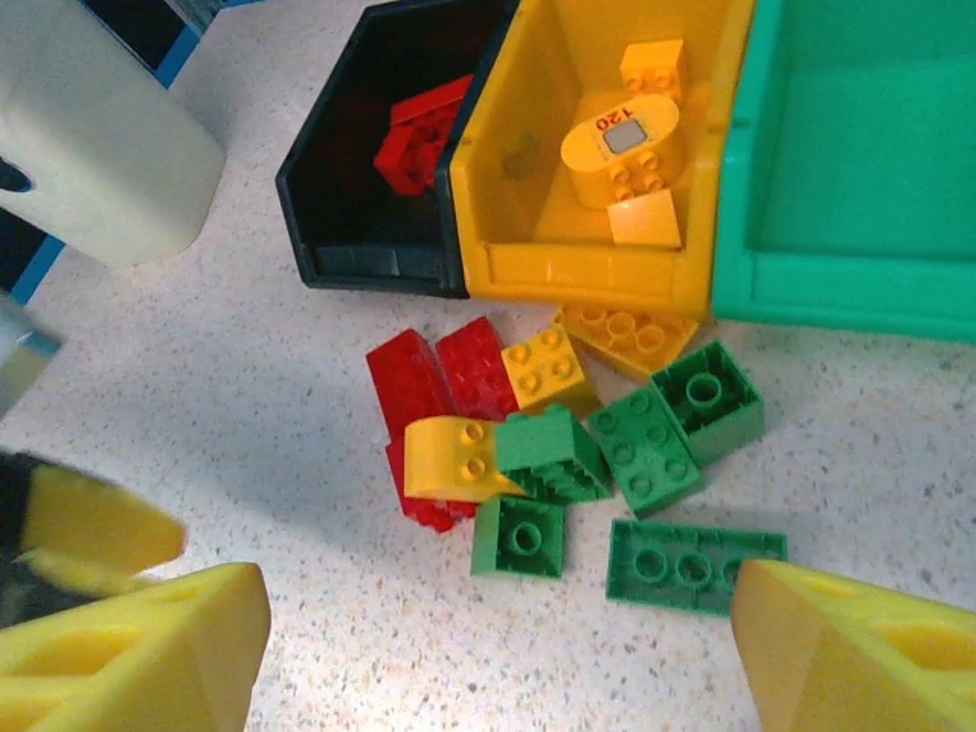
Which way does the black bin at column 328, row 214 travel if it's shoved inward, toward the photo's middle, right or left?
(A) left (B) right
(B) right
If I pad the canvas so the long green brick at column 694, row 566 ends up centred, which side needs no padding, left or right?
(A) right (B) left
(B) left
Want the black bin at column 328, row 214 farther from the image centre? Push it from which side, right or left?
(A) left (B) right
(B) right
